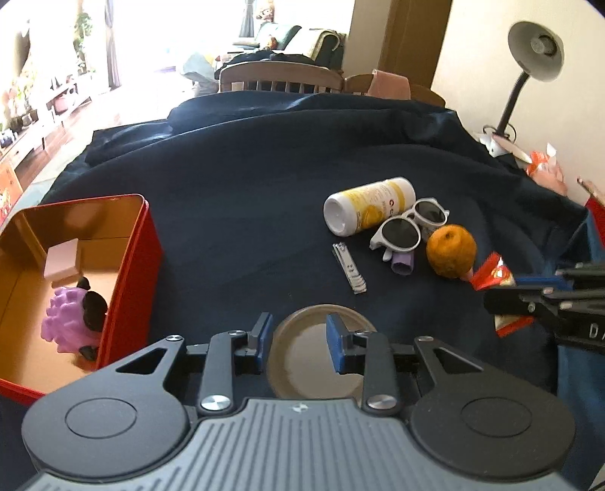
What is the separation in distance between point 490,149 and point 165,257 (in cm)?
66.5

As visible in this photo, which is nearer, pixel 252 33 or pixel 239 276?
pixel 239 276

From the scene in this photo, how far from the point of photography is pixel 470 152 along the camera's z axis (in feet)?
1.370

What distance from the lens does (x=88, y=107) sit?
273.4 centimetres

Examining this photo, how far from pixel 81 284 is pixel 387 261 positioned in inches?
10.98

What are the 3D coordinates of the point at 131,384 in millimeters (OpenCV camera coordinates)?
(-45, 36, 61)

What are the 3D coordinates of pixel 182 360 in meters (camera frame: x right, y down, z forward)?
(-0.041, 0.038, 0.088)

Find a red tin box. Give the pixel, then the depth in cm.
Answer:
[131, 272], 17.5 cm

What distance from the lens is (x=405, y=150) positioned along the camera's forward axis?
426 mm

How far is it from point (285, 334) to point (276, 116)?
33.6cm

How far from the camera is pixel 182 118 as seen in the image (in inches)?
16.63

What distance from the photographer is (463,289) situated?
25.8 centimetres

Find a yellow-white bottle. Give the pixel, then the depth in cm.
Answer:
(369,206), 27.6 cm

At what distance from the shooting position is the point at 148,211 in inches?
8.41

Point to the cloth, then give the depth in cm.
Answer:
[246, 189], 33.3 cm

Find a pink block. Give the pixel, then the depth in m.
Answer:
(62, 259), 0.210 m

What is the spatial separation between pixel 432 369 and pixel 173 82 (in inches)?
150.64

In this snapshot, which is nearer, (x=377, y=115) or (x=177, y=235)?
(x=177, y=235)

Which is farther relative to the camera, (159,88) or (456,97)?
(159,88)

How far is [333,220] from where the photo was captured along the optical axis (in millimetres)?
290

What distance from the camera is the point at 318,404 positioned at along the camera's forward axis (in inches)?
2.38

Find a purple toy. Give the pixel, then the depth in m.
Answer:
(70, 321), 0.143 m

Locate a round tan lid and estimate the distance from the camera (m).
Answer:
(316, 355), 0.135 m
